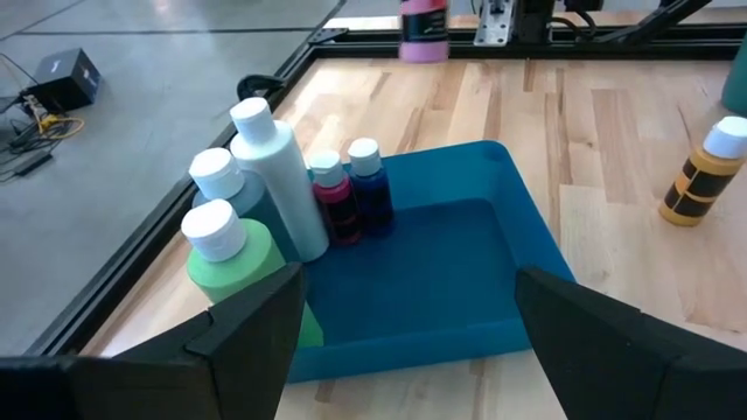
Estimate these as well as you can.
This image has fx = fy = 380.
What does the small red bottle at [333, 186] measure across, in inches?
Roughly 1.3 inches.
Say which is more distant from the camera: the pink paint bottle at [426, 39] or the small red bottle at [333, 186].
Looks like the small red bottle.
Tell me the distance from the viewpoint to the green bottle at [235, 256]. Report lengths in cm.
The camera is 20.7 centimetres from the green bottle at [235, 256].
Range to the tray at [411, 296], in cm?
Estimated at 33.4 centimetres.
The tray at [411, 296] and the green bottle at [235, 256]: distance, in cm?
roughly 17.4 centimetres
